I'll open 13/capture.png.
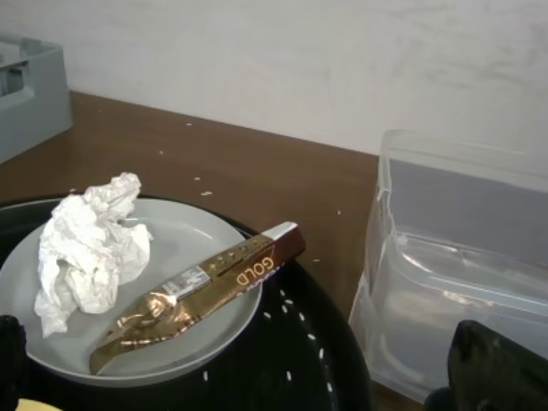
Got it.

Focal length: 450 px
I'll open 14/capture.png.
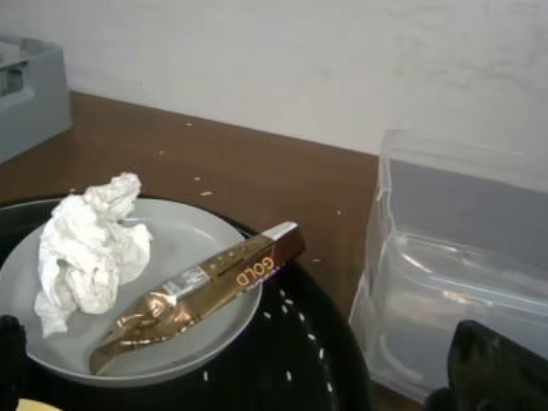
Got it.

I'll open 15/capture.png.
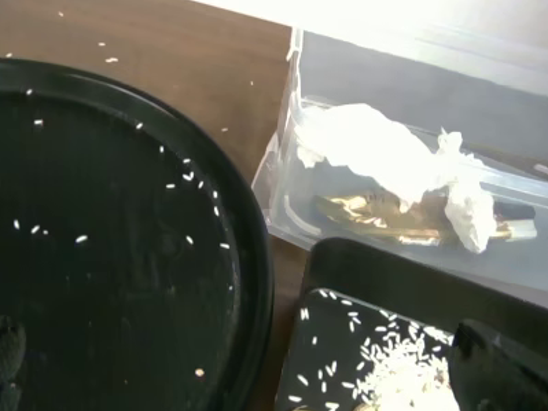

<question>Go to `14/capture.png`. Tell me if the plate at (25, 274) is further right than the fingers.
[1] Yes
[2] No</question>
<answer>[2]</answer>
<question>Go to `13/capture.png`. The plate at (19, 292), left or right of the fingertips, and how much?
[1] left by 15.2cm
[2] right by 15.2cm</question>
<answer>[1]</answer>
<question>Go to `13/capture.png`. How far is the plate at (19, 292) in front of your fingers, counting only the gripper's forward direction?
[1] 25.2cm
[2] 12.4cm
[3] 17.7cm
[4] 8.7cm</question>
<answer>[3]</answer>
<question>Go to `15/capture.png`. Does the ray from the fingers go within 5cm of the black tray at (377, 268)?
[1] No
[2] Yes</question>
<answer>[1]</answer>
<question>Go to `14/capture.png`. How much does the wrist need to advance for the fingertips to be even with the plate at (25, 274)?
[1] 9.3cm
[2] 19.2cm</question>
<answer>[2]</answer>
